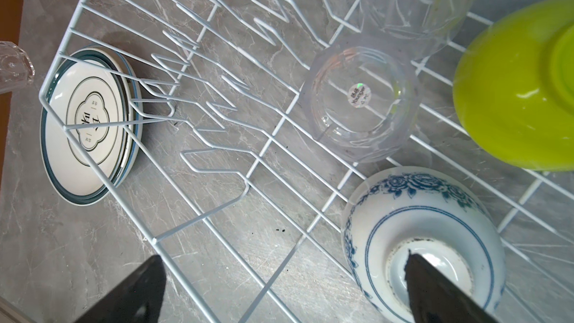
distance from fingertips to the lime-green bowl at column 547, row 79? roughly 17.0 cm
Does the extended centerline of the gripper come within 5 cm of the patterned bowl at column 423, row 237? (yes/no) no
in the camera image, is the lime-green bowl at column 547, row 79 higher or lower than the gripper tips higher
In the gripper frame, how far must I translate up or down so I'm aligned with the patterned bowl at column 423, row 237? 3.7 cm down
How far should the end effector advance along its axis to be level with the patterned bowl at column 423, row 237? roughly 4.4 cm
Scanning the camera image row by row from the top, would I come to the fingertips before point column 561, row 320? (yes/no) yes
